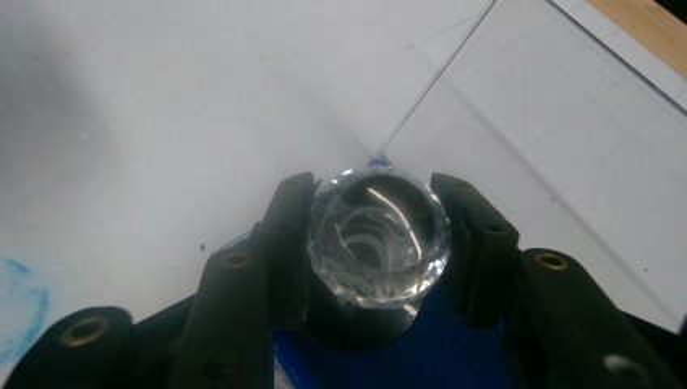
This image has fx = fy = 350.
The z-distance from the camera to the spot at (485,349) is 13 cm.
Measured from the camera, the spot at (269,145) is 18 cm away.
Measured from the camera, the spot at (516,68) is 22 cm away.
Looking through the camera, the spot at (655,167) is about 20 cm away.
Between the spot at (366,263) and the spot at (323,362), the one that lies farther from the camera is the spot at (323,362).
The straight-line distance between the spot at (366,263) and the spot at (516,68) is 19 cm.
